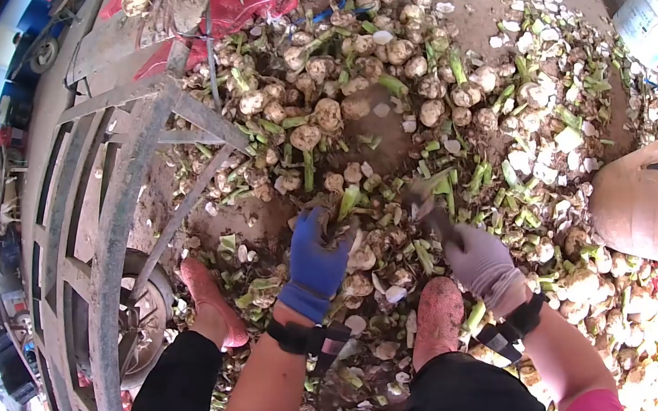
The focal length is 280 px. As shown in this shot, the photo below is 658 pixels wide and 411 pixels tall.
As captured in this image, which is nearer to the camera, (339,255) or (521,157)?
(339,255)

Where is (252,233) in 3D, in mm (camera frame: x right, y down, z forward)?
(-174, 61, 617)

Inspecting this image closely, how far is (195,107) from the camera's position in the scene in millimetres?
378

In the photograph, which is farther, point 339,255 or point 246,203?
point 246,203

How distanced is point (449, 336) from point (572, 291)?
24.8 cm

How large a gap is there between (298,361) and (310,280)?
101 mm

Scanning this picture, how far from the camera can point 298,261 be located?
341 mm

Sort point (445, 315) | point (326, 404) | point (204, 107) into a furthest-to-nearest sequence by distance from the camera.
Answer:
1. point (326, 404)
2. point (445, 315)
3. point (204, 107)

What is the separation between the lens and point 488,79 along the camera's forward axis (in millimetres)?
446

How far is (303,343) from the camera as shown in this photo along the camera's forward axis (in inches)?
11.72

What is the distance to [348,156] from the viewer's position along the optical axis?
0.57 metres

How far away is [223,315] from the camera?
1.743 ft

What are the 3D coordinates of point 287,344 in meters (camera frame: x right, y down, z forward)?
(-0.053, 0.157, 0.291)

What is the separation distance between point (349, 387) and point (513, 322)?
1.256 ft

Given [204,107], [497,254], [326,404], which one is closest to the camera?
[497,254]

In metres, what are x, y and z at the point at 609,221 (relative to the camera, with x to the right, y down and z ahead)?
(0.534, 0.019, 0.334)

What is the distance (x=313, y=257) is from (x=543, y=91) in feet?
1.71

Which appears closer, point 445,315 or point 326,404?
point 445,315

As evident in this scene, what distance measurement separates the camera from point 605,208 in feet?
1.15

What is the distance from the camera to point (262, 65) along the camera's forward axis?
61.3 cm

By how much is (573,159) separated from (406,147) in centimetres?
37.9

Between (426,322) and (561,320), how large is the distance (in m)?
0.26

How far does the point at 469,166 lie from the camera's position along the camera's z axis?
49.2 cm
